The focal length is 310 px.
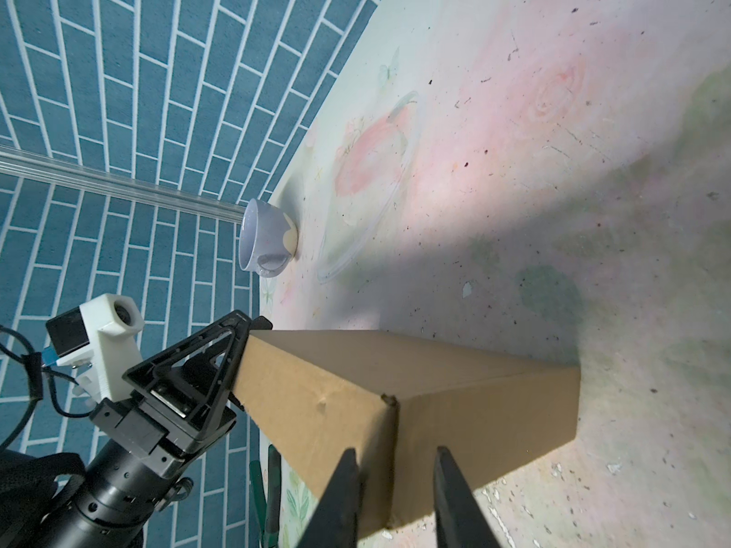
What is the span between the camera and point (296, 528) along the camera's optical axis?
1.489 feet

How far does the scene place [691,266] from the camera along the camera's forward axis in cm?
13.7

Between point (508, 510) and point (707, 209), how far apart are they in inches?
7.90

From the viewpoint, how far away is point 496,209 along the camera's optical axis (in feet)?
0.77

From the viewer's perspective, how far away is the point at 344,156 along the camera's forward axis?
47.1 cm

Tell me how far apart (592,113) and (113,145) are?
79.8 cm

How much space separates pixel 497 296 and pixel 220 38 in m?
0.54

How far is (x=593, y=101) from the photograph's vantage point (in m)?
0.19

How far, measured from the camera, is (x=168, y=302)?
0.71m

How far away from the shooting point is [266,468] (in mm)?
585

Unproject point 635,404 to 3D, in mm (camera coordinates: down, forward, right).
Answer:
(64, 147, 142)

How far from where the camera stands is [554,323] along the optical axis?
0.19m

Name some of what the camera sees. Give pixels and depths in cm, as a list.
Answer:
- box (374, 379): 11.7 cm

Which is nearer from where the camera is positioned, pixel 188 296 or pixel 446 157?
pixel 446 157

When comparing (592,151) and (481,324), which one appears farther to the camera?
(481,324)

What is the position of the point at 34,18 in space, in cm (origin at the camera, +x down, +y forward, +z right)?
(-31.5, 46.8, -43.2)

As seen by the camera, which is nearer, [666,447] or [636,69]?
[666,447]

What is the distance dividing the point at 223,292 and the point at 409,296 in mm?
611
